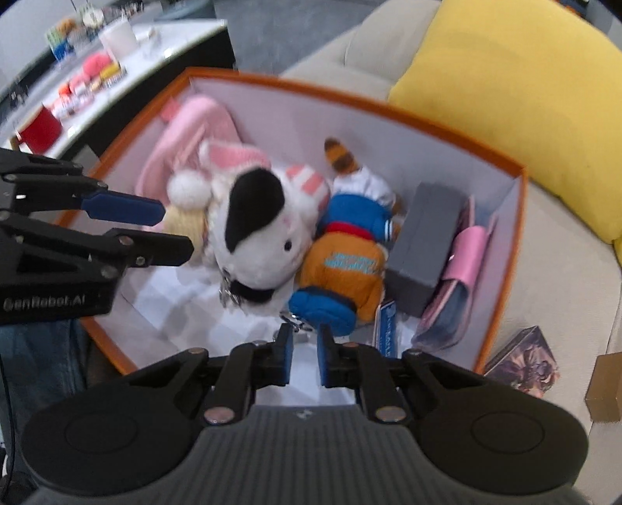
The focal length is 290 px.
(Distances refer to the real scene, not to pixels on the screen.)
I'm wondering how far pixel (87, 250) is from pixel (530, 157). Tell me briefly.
The 3D distance between pixel (530, 157) and pixel (87, 250) comes to 0.389m.
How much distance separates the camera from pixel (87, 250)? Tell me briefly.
The camera is separated from pixel (87, 250) by 0.083m.
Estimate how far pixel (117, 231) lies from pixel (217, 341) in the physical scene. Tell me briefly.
As the crow flies, pixel (217, 341) to pixel (117, 231) is 0.154m.
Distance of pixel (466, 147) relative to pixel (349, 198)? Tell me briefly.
From pixel (349, 198) to pixel (466, 147) it is 0.091m.
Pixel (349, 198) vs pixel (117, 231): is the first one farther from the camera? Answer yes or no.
Yes
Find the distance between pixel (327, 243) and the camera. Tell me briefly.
The camera sees pixel (327, 243) at a depth of 0.197m.
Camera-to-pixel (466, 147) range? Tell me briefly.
Pixel (466, 147) has a depth from the camera of 0.146m.
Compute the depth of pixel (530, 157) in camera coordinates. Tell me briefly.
The distance from the camera to pixel (530, 157) is 0.243m.
